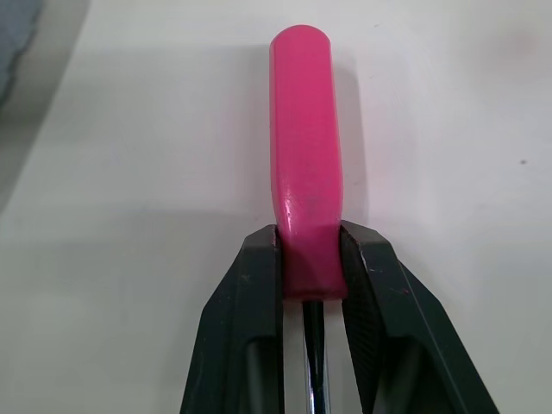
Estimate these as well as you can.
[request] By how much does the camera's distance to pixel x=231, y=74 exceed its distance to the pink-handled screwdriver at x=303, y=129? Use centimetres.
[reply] 2.3
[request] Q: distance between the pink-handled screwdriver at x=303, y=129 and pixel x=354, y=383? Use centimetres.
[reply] 6.8
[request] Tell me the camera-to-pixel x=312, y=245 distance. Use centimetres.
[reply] 8.5
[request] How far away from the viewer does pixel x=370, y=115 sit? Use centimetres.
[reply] 11.5
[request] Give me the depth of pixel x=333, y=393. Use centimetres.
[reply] 8.3
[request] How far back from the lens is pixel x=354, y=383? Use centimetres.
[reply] 8.4
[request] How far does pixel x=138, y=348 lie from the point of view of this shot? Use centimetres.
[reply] 8.9
